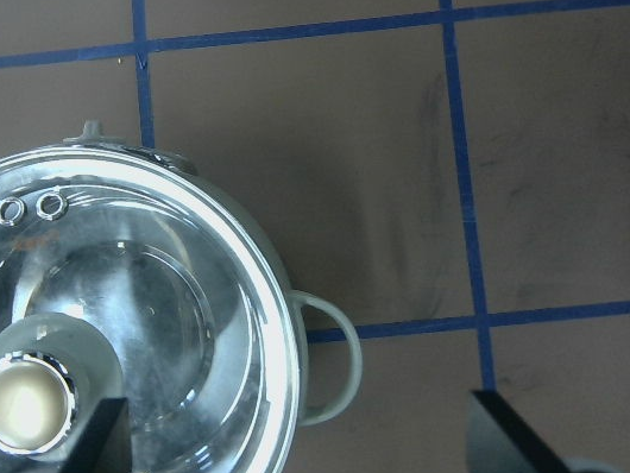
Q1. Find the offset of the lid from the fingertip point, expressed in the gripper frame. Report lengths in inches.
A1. Left by 4.3 inches / up by 0.7 inches / forward by 7.8 inches.

